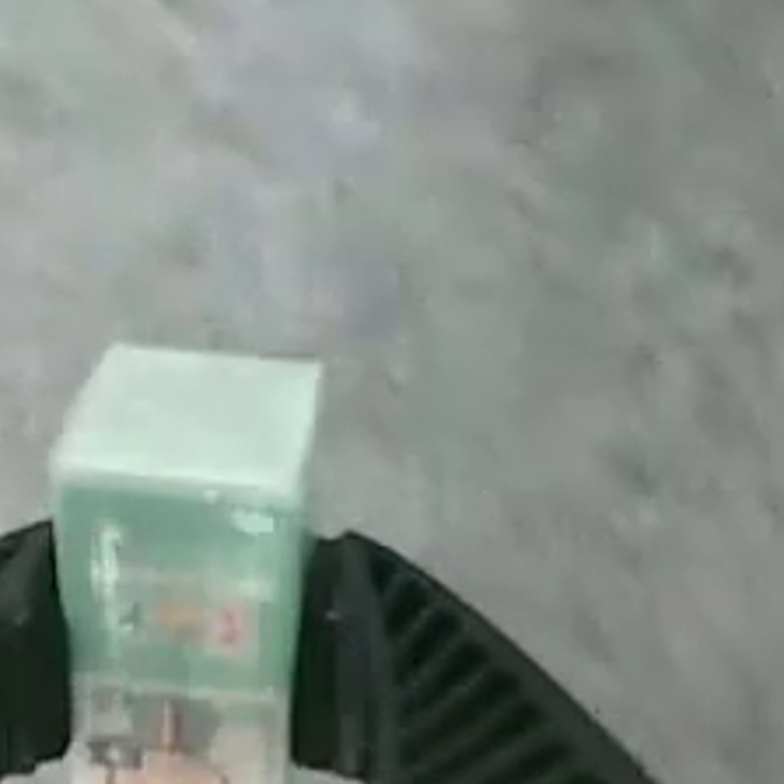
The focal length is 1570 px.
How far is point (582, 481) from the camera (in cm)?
26.0
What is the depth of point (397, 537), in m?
0.263
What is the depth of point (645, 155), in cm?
25.6
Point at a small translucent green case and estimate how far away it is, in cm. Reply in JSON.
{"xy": [180, 495], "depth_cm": 11.7}
